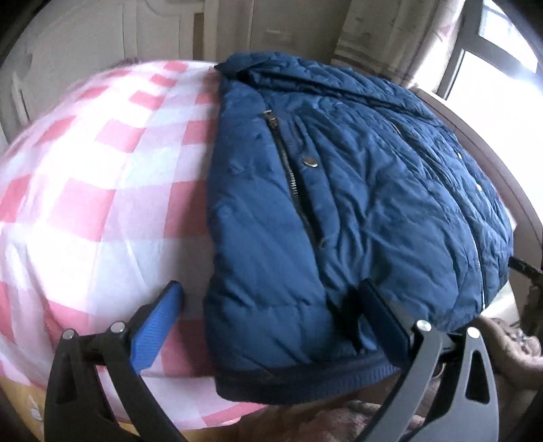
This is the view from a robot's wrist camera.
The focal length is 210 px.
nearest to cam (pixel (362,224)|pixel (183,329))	pixel (183,329)
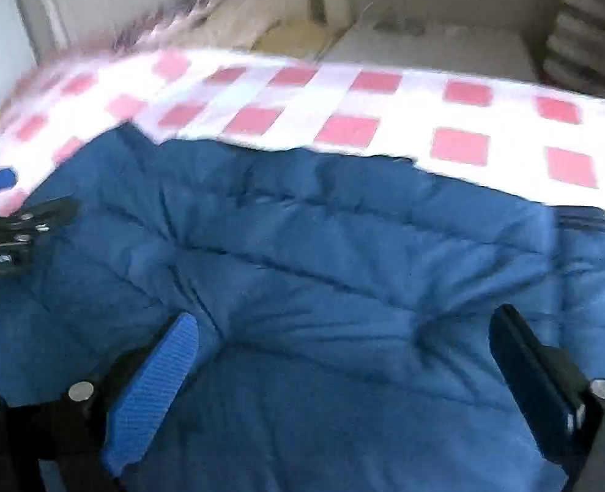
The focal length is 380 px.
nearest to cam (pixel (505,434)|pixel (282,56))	pixel (505,434)
